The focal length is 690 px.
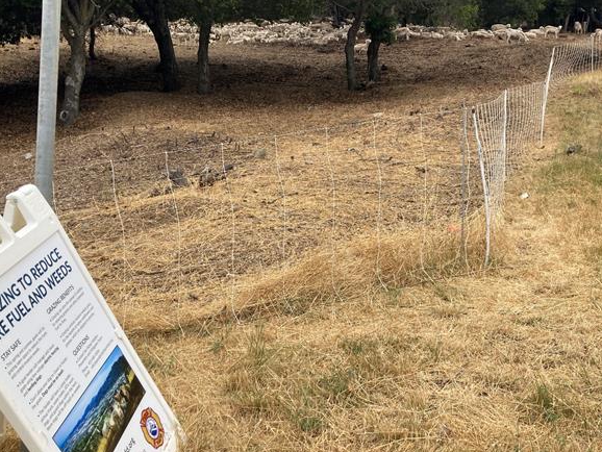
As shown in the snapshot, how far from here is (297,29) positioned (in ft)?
106

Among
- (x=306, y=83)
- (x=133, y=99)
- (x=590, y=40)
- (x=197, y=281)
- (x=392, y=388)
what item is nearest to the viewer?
(x=392, y=388)

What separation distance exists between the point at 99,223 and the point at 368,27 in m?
12.8

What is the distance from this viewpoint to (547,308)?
468cm

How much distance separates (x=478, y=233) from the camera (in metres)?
5.67

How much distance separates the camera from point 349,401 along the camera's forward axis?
360cm

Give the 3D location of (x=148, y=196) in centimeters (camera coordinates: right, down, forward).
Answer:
(-178, -35, 819)

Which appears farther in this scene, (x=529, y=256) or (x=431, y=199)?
(x=431, y=199)

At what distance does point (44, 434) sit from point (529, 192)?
6.52 m

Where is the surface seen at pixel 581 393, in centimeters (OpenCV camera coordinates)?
(149, 89, 359)

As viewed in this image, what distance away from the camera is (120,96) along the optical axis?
677 inches

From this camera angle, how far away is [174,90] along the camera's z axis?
61.7ft

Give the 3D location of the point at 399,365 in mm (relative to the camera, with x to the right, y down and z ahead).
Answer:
(565, 798, 3934)

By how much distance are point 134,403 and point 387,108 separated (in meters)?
13.1

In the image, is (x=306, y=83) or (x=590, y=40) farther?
(x=590, y=40)

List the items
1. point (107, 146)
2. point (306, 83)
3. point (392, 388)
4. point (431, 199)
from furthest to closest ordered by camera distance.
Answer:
point (306, 83) > point (107, 146) > point (431, 199) > point (392, 388)

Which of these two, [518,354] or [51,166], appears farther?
[518,354]

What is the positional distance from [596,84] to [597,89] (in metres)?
0.43

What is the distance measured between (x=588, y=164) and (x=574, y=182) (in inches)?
43.8

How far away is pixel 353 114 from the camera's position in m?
15.0

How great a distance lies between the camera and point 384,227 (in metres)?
6.30

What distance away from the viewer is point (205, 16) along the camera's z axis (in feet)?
51.4

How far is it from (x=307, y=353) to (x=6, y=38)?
16.2 metres
